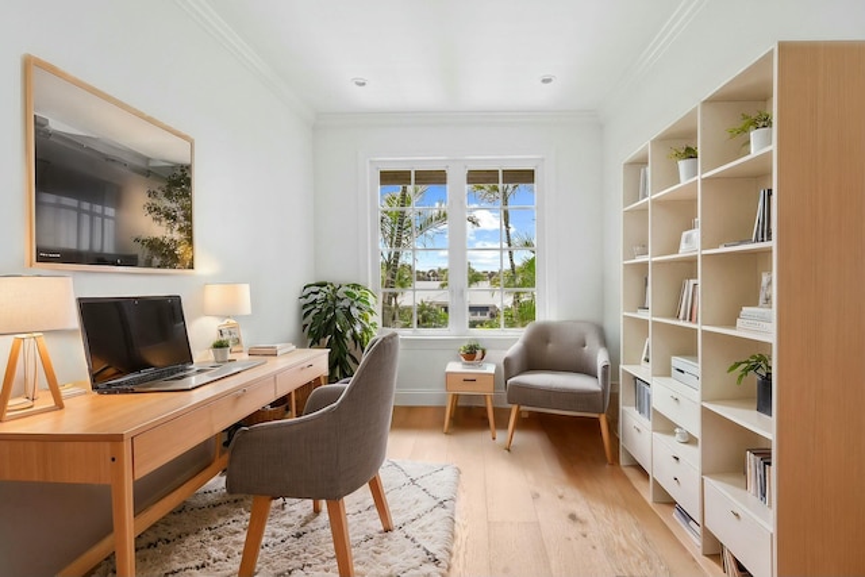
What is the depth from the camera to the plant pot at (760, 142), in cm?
167.8
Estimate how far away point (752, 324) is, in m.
1.685
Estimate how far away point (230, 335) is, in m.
2.707
